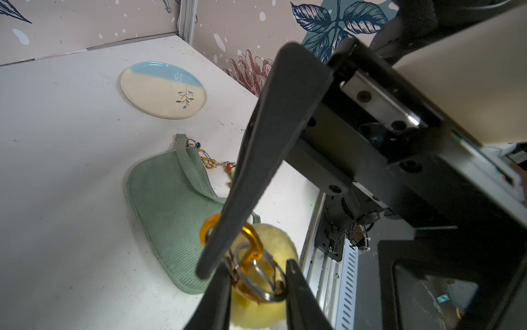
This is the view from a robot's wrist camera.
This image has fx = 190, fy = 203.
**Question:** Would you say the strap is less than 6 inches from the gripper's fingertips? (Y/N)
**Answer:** N

